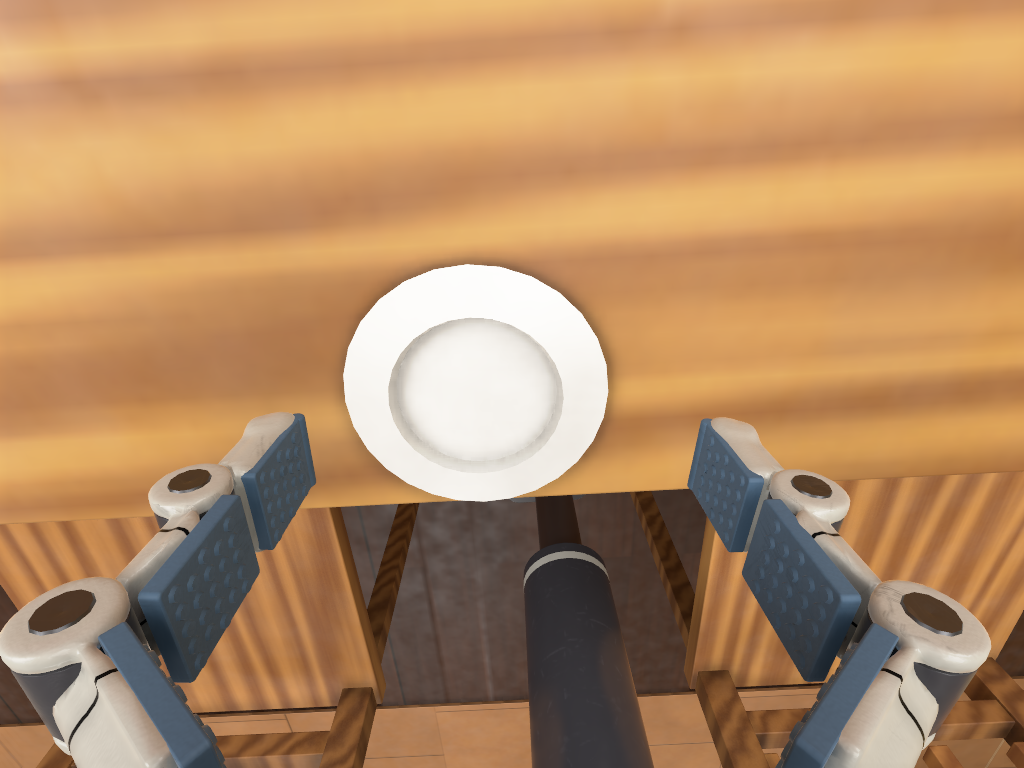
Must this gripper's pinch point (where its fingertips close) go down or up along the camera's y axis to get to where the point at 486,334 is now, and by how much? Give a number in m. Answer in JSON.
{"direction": "up", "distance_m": 0.037}

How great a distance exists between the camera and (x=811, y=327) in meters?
0.19

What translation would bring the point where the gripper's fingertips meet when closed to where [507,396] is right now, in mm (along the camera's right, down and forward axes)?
(0, -13, 59)

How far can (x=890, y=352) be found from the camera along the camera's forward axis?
19.4cm

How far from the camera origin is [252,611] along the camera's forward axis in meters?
0.65

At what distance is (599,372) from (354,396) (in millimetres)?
96

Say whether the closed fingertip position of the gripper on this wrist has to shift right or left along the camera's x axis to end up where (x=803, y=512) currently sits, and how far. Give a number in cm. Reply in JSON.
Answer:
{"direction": "right", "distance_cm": 6.1}

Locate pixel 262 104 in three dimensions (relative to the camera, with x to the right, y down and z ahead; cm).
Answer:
(-7.8, -8.7, 15.5)

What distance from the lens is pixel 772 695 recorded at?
58.08 inches

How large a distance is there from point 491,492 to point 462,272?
0.10m

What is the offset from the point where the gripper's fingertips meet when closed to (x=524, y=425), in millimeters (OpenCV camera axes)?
(7, -1, 65)

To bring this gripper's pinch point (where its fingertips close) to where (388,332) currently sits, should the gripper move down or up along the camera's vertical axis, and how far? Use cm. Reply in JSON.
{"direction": "up", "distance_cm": 3.7}

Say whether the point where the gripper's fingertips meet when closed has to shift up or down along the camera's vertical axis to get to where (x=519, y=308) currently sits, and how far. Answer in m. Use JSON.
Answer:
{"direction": "up", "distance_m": 0.045}

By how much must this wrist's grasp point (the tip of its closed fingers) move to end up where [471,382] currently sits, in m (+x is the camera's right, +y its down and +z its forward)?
(-0.014, -0.019, 0.056)

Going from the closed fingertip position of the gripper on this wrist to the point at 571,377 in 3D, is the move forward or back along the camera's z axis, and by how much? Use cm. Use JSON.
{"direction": "forward", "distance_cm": 5.0}

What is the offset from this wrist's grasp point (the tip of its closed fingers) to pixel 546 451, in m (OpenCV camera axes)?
(0.016, 0.010, 0.064)

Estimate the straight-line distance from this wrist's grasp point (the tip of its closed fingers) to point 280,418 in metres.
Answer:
0.06

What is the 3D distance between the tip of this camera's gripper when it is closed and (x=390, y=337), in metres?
0.07

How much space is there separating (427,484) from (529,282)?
0.10m

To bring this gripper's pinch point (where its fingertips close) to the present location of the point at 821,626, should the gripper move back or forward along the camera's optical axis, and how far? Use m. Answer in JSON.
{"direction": "back", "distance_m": 0.053}
